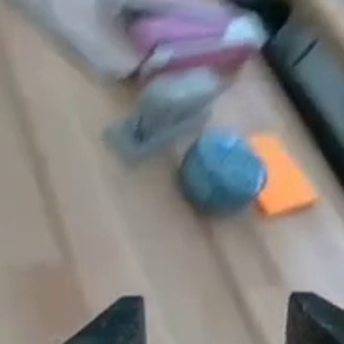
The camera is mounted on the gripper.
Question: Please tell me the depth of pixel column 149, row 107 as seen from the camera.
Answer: about 0.437 meters

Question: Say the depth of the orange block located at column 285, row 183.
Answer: about 0.522 meters

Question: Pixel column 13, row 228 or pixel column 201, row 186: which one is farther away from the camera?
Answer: pixel column 201, row 186

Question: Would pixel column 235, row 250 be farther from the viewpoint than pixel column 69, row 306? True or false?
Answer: true

